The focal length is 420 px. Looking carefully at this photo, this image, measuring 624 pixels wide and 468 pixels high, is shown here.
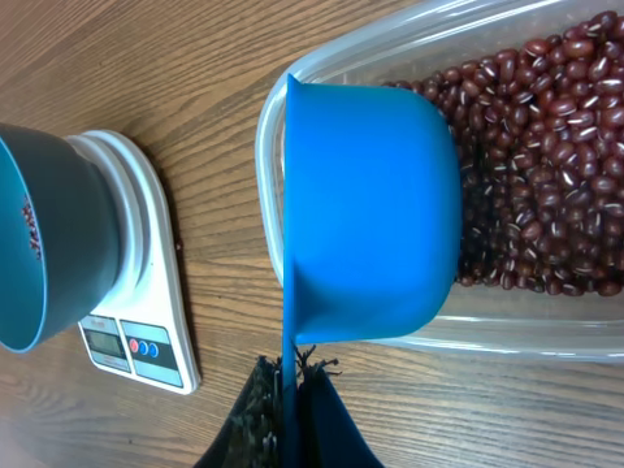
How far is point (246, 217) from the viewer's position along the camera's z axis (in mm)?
290

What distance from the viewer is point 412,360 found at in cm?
23.9

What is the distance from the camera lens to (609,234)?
0.141 metres

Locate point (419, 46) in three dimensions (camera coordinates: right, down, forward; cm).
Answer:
(3.8, -6.7, 15.0)

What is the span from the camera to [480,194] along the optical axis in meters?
0.171

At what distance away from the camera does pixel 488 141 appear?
0.164m

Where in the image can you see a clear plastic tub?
(540, 341)

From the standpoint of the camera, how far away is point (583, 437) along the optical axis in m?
0.197

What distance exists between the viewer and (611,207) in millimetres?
140

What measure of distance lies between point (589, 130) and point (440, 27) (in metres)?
0.060

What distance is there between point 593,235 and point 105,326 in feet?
1.250

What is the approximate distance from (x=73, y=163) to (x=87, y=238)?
0.053 metres

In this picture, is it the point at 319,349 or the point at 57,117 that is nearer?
the point at 319,349

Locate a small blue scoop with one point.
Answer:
[369, 222]

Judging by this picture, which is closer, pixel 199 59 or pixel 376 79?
pixel 376 79

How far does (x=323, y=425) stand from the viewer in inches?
2.55

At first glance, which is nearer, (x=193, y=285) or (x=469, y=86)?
(x=469, y=86)

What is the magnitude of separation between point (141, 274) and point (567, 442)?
292 millimetres

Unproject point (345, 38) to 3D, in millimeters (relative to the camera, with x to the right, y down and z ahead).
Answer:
(12, -72, 154)
